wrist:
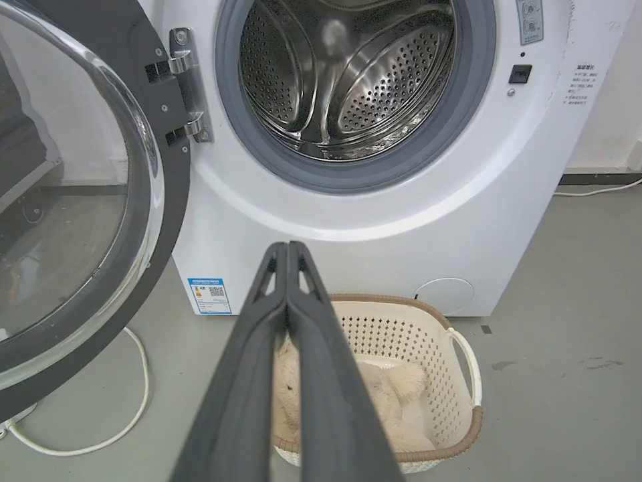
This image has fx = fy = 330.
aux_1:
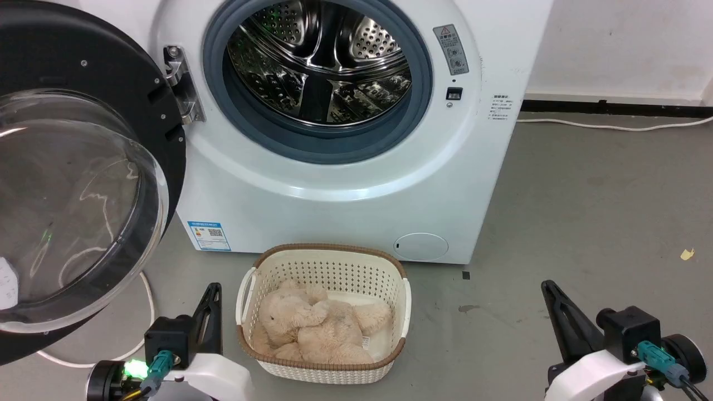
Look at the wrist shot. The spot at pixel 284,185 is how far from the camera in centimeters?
Approx. 50.3 centimetres
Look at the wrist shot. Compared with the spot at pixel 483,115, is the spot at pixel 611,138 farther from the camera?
Yes
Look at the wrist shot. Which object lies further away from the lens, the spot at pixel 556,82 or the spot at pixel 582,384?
The spot at pixel 582,384
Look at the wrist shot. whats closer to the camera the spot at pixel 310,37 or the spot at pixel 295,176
The spot at pixel 295,176
